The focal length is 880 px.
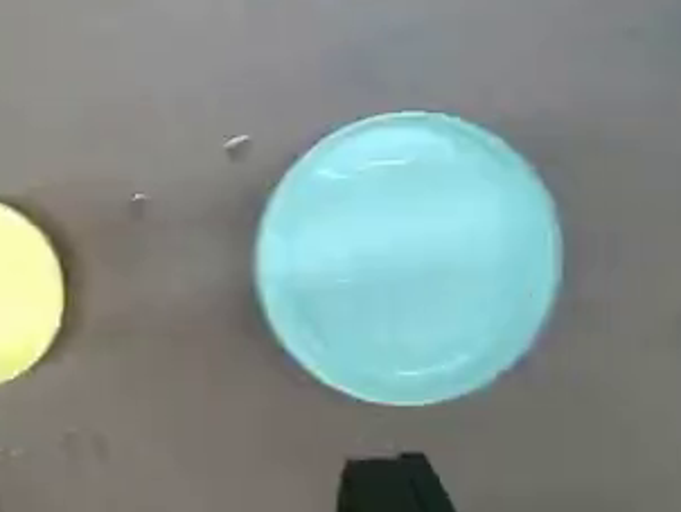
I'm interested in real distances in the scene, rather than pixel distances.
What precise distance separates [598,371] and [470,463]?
10.1cm

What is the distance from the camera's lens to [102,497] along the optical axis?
587 mm

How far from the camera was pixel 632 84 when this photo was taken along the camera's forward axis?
1.808 feet

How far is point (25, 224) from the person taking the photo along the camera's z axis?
511 millimetres

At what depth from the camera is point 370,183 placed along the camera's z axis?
1.813 feet

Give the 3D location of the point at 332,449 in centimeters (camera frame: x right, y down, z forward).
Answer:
(-0.7, 12.7, 58.8)

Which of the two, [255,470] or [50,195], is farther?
[255,470]

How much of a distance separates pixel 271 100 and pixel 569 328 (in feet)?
0.777

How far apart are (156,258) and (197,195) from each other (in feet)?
0.162

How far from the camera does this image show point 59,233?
21.61 inches

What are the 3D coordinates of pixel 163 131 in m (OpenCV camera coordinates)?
(-0.112, -0.079, 0.539)

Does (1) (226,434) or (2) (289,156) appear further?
(1) (226,434)

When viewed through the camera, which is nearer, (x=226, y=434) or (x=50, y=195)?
(x=50, y=195)

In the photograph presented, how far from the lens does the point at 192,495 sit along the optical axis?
590 mm

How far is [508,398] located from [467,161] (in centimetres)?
15.6

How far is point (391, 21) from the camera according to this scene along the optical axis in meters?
0.534

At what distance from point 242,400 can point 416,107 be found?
22.0 cm

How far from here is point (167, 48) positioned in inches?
20.82

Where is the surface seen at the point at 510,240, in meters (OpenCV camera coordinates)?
(0.103, -0.011, 0.563)

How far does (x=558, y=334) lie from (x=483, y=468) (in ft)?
0.328

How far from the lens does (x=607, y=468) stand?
1.971ft
